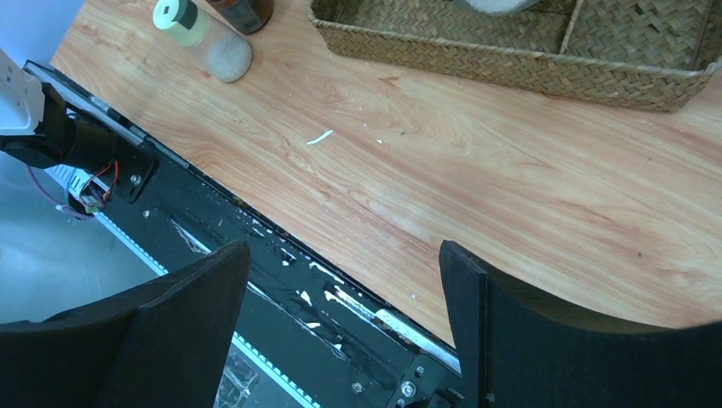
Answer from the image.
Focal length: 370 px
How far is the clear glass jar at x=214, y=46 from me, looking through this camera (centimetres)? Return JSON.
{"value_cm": 42.5}
